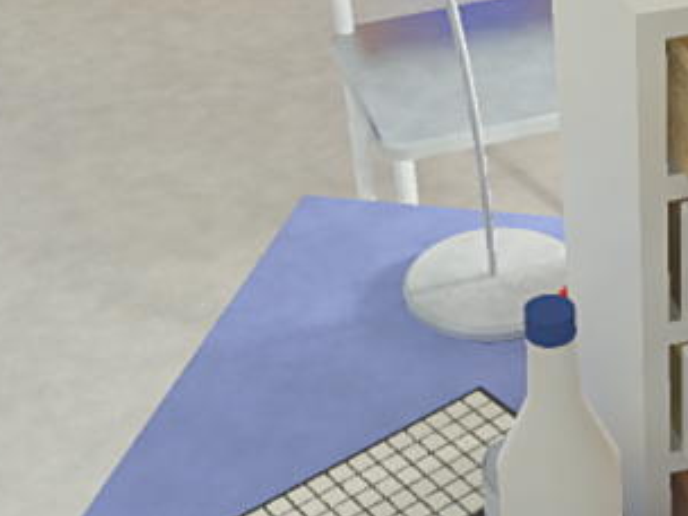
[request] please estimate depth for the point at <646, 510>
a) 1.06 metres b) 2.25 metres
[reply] a
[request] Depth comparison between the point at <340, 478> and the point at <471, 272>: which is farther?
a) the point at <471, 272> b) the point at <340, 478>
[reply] a
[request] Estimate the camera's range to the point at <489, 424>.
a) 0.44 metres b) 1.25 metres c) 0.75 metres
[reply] b
